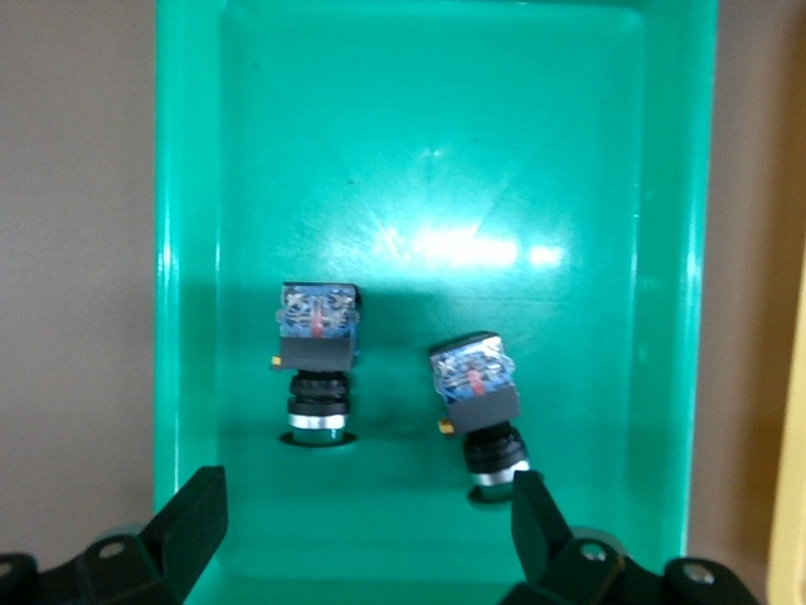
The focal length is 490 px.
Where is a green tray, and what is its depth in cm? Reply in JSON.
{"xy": [491, 163], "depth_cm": 24.4}
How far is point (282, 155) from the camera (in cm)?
24.3
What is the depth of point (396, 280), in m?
0.246
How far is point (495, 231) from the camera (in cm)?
24.5
